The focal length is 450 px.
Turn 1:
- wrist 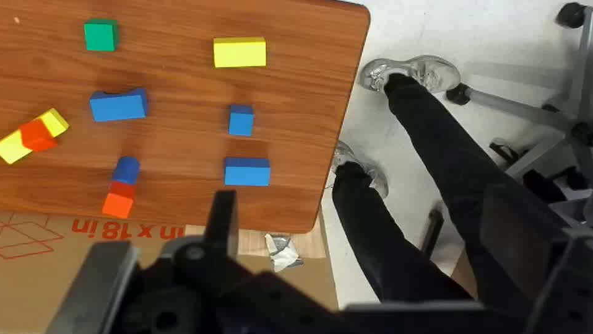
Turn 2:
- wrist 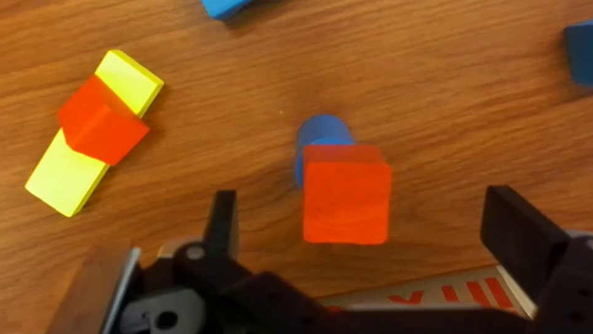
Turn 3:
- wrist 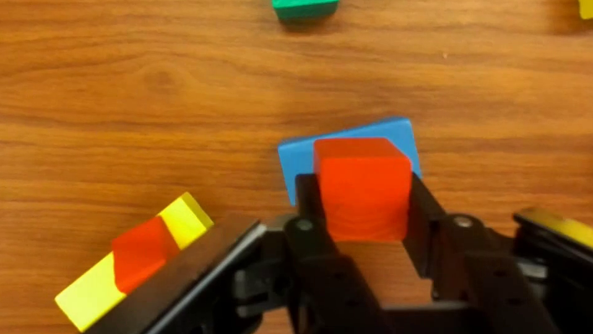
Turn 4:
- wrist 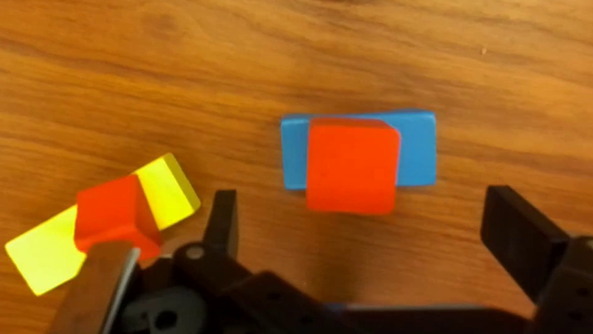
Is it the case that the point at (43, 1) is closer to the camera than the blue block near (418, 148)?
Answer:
nope
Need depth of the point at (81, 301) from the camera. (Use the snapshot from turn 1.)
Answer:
9.5cm
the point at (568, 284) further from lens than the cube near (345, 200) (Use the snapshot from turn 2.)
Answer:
nope
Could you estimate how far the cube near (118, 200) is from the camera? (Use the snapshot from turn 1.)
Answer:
51.2cm
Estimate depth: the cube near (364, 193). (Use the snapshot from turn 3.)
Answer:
14.9cm
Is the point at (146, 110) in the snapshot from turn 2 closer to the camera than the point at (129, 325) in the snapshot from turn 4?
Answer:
nope
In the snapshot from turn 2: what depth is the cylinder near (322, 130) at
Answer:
19.5cm
